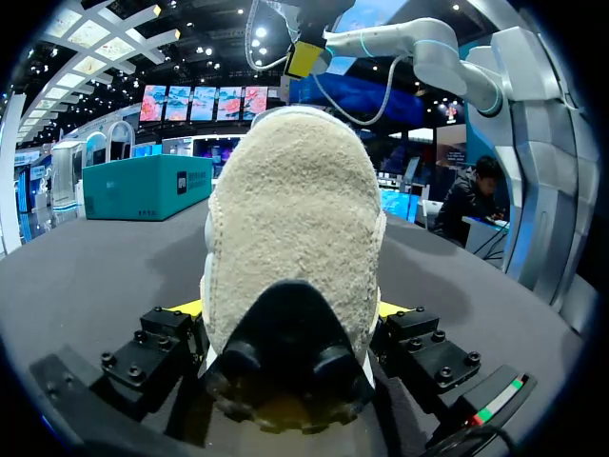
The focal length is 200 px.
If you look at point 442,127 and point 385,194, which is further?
point 442,127

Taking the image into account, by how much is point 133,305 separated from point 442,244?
1.546ft

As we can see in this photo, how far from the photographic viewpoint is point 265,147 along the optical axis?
0.059 meters

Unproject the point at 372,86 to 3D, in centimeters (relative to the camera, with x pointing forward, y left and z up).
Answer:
(228.2, -109.6, 209.0)

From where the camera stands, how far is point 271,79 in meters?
4.439

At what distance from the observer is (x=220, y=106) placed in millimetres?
4423

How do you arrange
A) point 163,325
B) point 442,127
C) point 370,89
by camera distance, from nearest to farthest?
1. point 163,325
2. point 370,89
3. point 442,127

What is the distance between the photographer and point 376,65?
3.054m

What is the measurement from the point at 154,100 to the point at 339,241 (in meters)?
6.547

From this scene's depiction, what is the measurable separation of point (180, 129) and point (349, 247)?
601.4 centimetres

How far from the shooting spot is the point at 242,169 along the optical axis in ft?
0.198

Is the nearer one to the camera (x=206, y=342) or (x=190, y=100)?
(x=206, y=342)

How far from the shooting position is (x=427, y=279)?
0.653ft

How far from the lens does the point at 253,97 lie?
4553 millimetres

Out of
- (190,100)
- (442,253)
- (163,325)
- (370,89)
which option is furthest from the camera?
(190,100)

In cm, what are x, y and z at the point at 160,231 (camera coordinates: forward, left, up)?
(29.6, 24.3, -0.7)

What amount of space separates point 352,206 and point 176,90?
6.412 meters

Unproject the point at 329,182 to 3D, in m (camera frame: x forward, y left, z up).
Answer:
(0.062, -0.010, 0.014)

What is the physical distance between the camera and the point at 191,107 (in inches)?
166.06

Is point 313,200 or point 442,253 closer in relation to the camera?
point 313,200

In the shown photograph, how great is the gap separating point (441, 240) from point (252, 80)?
19.481ft

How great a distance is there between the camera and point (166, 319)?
0.061 metres

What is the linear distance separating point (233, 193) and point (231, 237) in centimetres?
1.4
